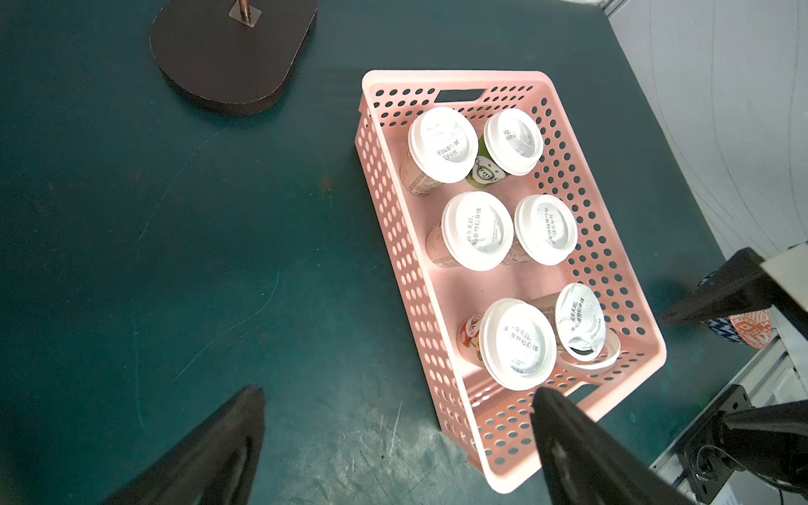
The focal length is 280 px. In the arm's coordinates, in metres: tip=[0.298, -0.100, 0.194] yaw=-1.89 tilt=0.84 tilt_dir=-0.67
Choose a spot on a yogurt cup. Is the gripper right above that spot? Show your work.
Yogurt cup: pixel (442, 137)
Going straight down, the gripper lands at: (329, 364)
Offset right in the image ≈ 0.085 m
Offset up in the image ≈ 0.196 m
Image right, in the arm's axes = (cos(yaw), sin(yaw)) = (cos(-1.89), sin(-1.89)) = (-0.314, -0.949)
Image up, in the arm's axes = (-sin(yaw), cos(yaw)) = (0.949, -0.314)
Move = offset right × image right + offset up × image up = 0.085 × (-0.314, -0.949) + 0.196 × (0.949, -0.314) = (0.159, -0.142) m
Target = tip + move = (0.298, -0.100) + (0.159, -0.142) = (0.457, -0.242) m
Distance to move = √(0.159² + (-0.142)²) = 0.213 m
Lined up (within 0.02 m)? 0.213 ≥ 0.02, so no
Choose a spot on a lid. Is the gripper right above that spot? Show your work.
Lid: pixel (511, 134)
Going straight down, the gripper lands at: (329, 364)
Offset right in the image ≈ 0.171 m
Offset up in the image ≈ 0.221 m
Image right, in the arm's axes = (cos(yaw), sin(yaw)) = (cos(-1.89), sin(-1.89)) = (-0.314, -0.949)
Image up, in the arm's axes = (-sin(yaw), cos(yaw)) = (0.949, -0.314)
Move = offset right × image right + offset up × image up = 0.171 × (-0.314, -0.949) + 0.221 × (0.949, -0.314) = (0.156, -0.232) m
Target = tip + move = (0.298, -0.100) + (0.156, -0.232) = (0.454, -0.332) m
Distance to move = √(0.156² + (-0.232)²) = 0.280 m
Lined up (within 0.02 m)? 0.280 ≥ 0.02, so no
